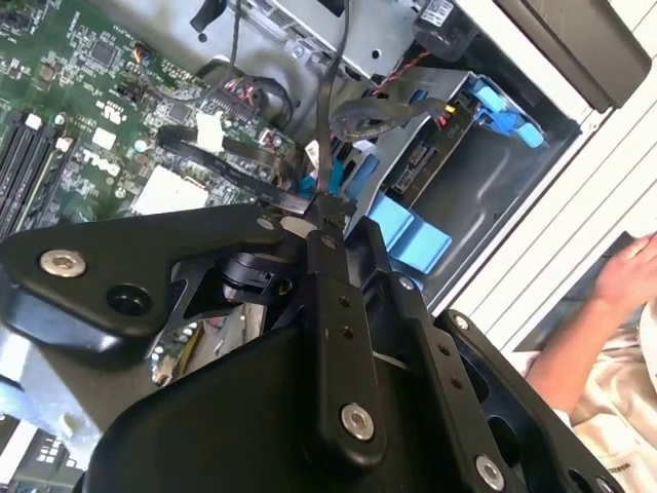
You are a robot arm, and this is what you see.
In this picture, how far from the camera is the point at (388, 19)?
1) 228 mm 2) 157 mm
1
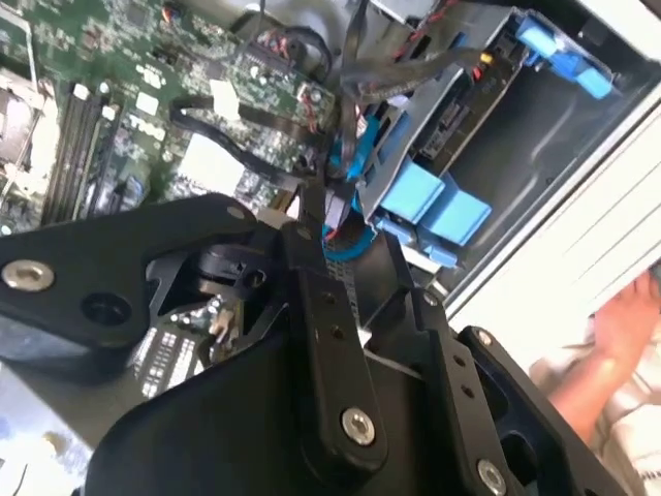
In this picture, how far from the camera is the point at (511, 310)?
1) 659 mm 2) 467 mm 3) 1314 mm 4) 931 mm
2
